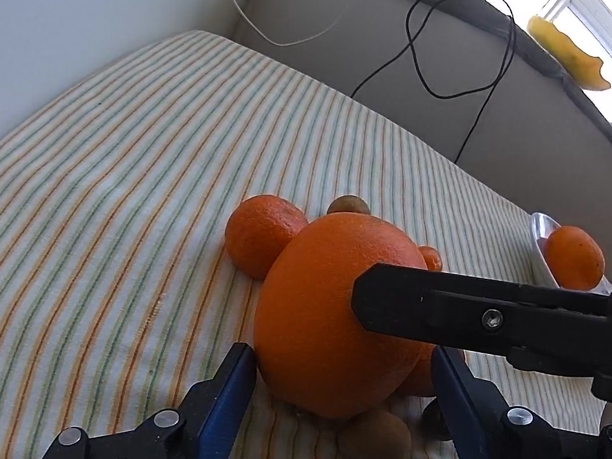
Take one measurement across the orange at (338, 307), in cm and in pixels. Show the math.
Physical size ≈ 7.0 cm
Opposite edges: (333, 417), (344, 212)
Apparent size = sqrt((344 - 333)^2 + (417 - 212)^2) = 205 px
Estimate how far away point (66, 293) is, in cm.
10.4
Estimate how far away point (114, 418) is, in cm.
9.0
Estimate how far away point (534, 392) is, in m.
0.21
